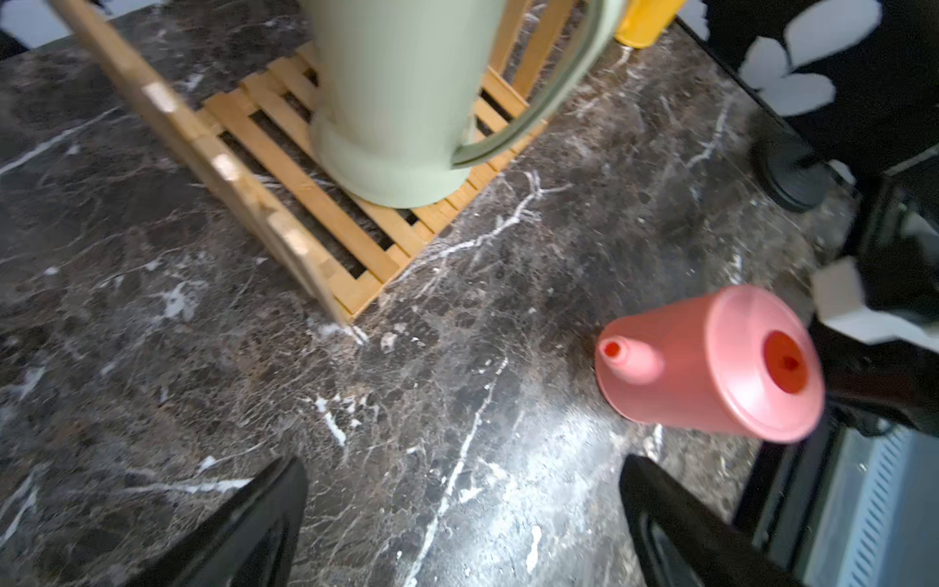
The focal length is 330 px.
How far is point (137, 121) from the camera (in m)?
0.280
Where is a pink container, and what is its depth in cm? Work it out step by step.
Pixel: (709, 363)
Endpoints: (599, 340), (820, 371)
Size in pixels = sqrt((820 - 599)**2 + (371 - 340)**2) = 223 px
Actual size ~ 14.1 cm
Distance from the camera = focal length * actual size / size in pixels = 330 * 14.1 / 223 = 20.9 cm
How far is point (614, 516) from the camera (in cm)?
28.2
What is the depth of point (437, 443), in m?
0.266
